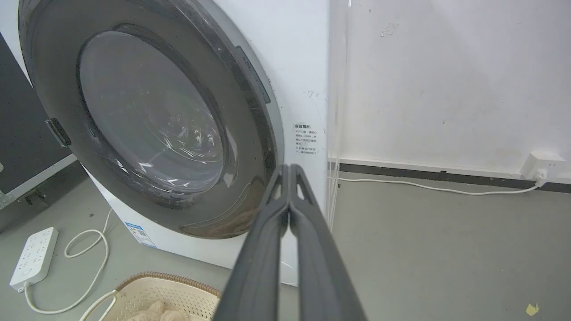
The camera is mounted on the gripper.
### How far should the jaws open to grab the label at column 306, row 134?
3.0 cm

